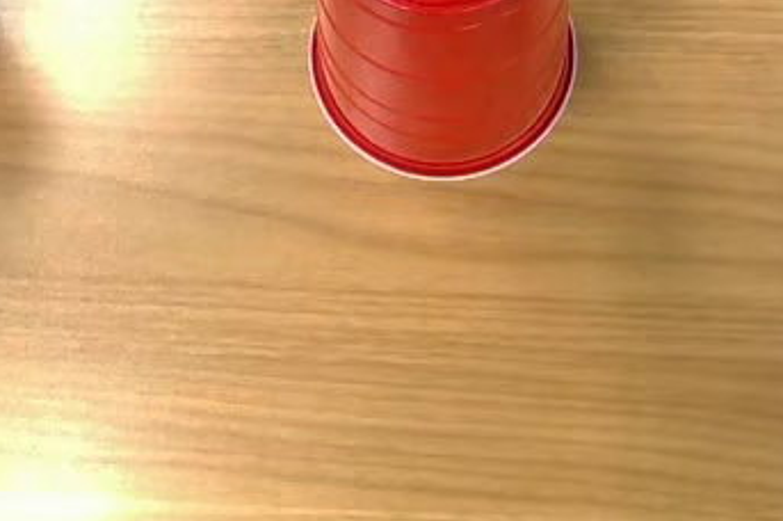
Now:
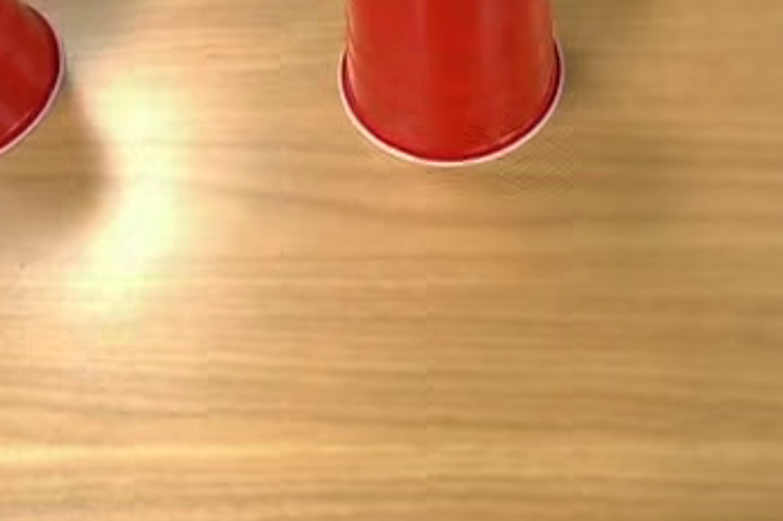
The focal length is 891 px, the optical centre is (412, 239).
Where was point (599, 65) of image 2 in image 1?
[620, 56]
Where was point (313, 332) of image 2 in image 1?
[278, 376]
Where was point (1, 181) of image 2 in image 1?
out of view
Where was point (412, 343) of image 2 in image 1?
[386, 395]
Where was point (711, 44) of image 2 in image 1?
[754, 36]
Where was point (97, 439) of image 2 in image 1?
[40, 487]
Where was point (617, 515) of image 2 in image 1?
out of view
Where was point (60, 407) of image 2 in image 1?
out of view
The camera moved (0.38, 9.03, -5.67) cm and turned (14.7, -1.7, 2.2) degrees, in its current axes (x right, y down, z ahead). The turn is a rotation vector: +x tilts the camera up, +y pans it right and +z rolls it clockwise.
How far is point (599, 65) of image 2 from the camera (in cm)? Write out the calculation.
In image 1: (620, 56)
Lens distortion: small
Without the rotation = (620, 56) rotated by (-14.7, 1.7, -2.2) degrees = (641, 278)
Shift in y = 278 - 65 = 213 px
Pixels from centre = 278 - 239 = 39 px
Depth = (focal length * move down - pixels from centre * move ahead) / shift = (891 * 9.03 - 39 * (-5.67)) / 213 = (8045.73 - (-221.13)) / 213 = 8266.86 / 213 = 38.8 cm
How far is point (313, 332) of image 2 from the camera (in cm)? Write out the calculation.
In image 1: (278, 376)
Lens distortion: small
Without the rotation = (278, 376) rotated by (-14.7, 1.7, -2.2) degrees = (306, 629)
Shift in y = 629 - 332 = 297 px
Pixels from centre = 629 - 239 = 390 px
Depth = (focal length * move down - pixels from centre * move ahead) / shift = (891 * 9.03 - 390 * (-5.67)) / 297 = (8045.73 - (-2211.3)) / 297 = 10257.03 / 297 = 34.5 cm
